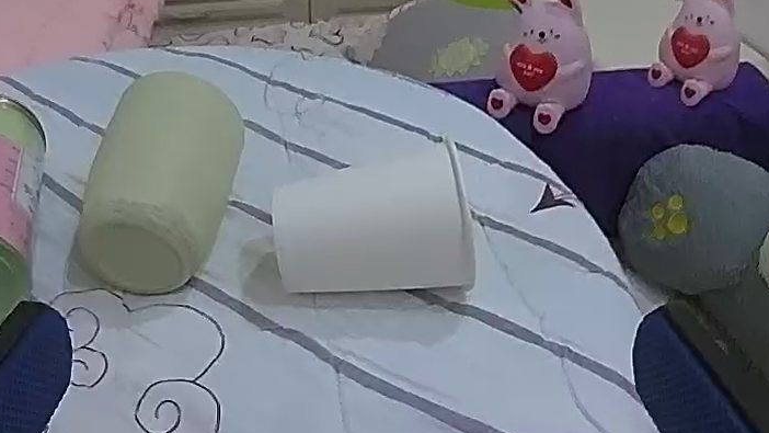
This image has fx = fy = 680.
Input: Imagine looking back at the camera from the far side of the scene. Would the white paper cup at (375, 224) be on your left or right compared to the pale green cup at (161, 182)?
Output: Left.
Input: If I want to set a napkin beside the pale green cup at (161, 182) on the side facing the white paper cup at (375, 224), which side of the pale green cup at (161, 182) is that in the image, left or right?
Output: Right.
